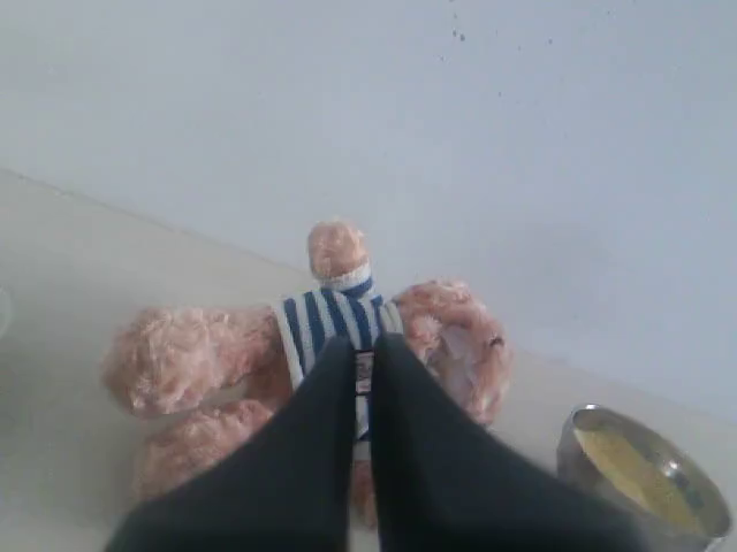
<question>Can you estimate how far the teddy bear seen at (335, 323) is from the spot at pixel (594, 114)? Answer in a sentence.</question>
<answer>The estimated distance from the teddy bear seen at (335, 323) to the spot at pixel (594, 114) is 37.0 centimetres.</answer>
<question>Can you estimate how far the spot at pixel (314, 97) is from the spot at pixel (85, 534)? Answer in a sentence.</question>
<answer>The estimated distance from the spot at pixel (314, 97) to the spot at pixel (85, 534) is 43.7 centimetres.</answer>
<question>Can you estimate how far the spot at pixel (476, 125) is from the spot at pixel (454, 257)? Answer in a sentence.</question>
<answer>The estimated distance from the spot at pixel (476, 125) to the spot at pixel (454, 257) is 16.0 centimetres.</answer>
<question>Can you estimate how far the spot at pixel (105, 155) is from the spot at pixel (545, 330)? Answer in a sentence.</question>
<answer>The estimated distance from the spot at pixel (105, 155) to the spot at pixel (545, 330) is 56.4 centimetres.</answer>
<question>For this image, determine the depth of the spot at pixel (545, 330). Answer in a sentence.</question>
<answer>The camera sees the spot at pixel (545, 330) at a depth of 71.6 centimetres.</answer>
